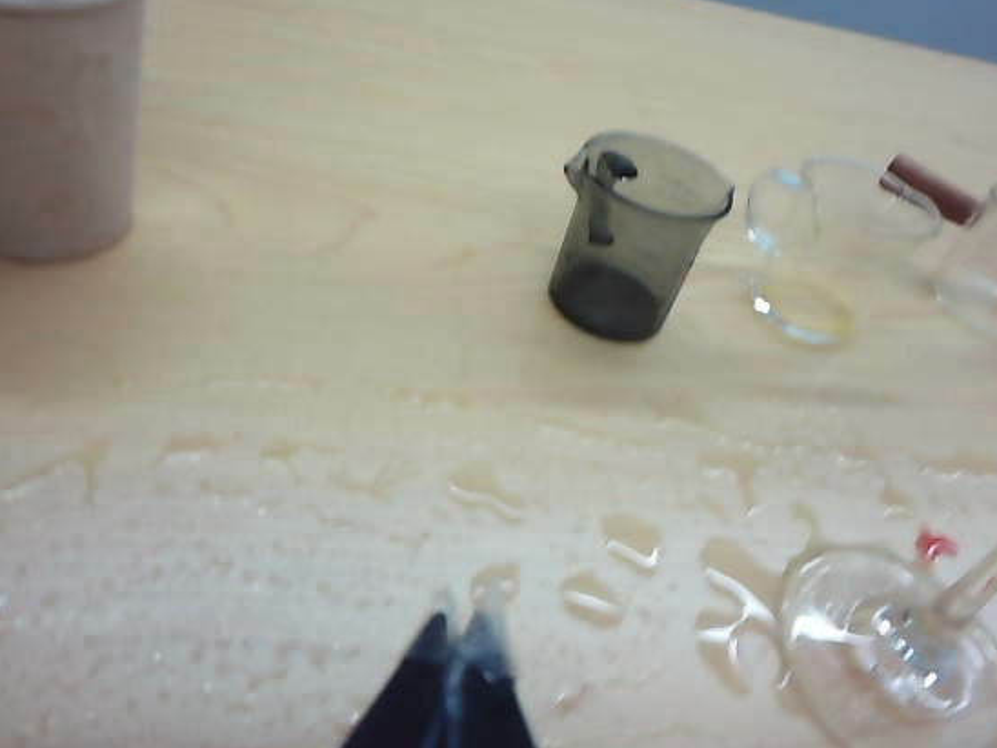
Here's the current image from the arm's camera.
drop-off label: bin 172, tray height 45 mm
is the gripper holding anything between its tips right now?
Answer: No, there's nothing held between the tips.
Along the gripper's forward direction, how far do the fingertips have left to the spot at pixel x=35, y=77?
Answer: 16.5 cm
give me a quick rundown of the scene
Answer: A light wood-look table has puddles and droplets of clear liquid across the near side. A dark translucent cup with a spout stands near the middle, with clear containers to its right and a pale cylindrical container at the left edge. The dark gripper tips poke in from the bottom.
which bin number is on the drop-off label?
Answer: bin 172
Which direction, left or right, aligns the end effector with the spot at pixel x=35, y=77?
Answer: Left
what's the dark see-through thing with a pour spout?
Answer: It's a small smoky-grey translucent cup, like a little measuring cup or beaker.
